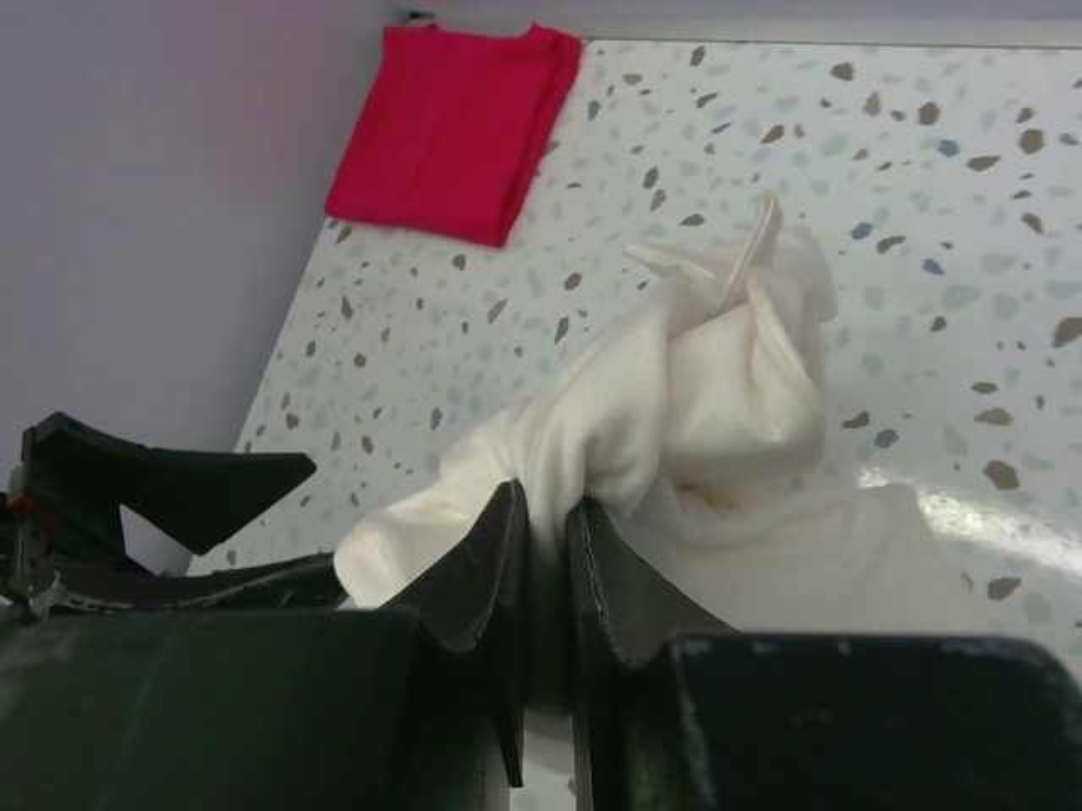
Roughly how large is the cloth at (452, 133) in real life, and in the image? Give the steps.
True span: about 20.5 cm
Edge pixels: (420, 228), (485, 38)
Span in the image = sqrt((485 - 420)^2 + (228 - 38)^2) = 201 px
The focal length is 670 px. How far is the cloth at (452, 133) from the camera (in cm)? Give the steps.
Distance = focal length * true span / span in the image = 670 * 20.5 / 201 = 68.3 cm
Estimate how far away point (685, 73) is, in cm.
58.7
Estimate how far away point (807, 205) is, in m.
0.514
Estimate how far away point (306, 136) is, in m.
0.748
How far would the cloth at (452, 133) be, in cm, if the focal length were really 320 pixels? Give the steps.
Distance = focal length * true span / span in the image = 320 * 20.5 / 201 = 32.6 cm
